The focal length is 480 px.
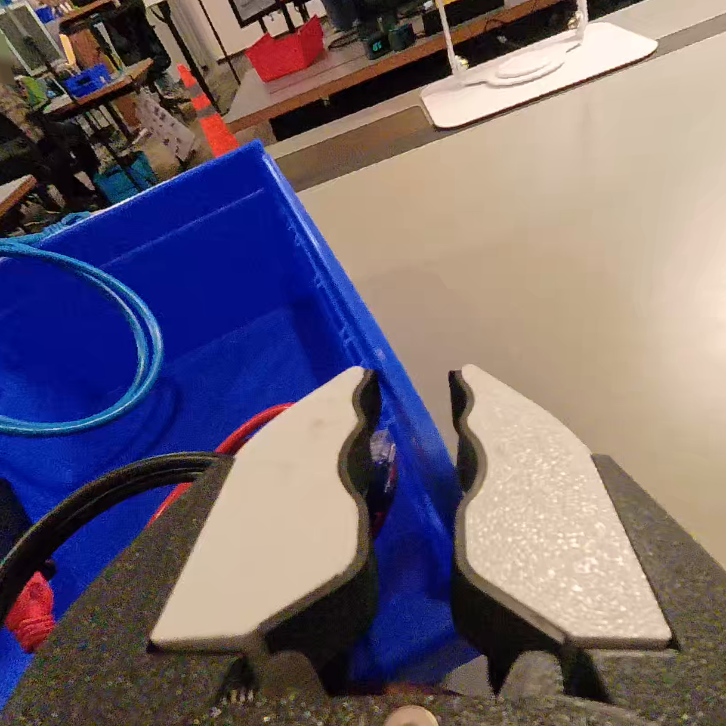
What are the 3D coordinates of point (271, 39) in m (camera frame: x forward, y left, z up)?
(1.983, 0.319, 1.189)

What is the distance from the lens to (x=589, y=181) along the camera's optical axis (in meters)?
0.35

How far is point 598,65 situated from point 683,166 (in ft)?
0.76

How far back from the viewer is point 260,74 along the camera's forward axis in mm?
1931

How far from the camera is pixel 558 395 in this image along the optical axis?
0.725ft

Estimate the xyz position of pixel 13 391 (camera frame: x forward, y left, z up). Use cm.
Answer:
(32.8, 21.5, -2.1)

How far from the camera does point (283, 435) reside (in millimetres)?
100

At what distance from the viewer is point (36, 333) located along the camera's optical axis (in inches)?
13.45

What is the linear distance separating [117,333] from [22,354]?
5.7cm

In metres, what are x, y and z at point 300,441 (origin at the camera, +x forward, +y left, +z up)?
(0.098, 0.012, -0.017)

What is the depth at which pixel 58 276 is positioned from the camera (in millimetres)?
328

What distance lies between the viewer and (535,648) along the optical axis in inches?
2.32

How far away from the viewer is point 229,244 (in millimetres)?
350

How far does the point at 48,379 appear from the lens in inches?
14.02
